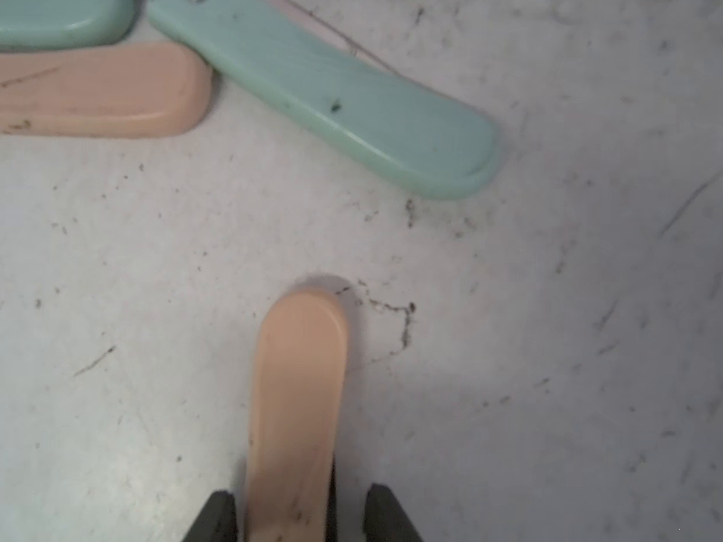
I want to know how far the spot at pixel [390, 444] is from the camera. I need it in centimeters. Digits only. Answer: 9.9
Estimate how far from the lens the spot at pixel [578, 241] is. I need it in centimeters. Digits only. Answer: 10.9
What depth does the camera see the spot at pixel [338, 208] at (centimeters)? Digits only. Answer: 10.5
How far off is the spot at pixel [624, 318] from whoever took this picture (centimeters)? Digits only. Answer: 10.8
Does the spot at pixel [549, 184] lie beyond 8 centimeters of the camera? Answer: Yes.
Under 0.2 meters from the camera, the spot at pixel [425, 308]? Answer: Yes.
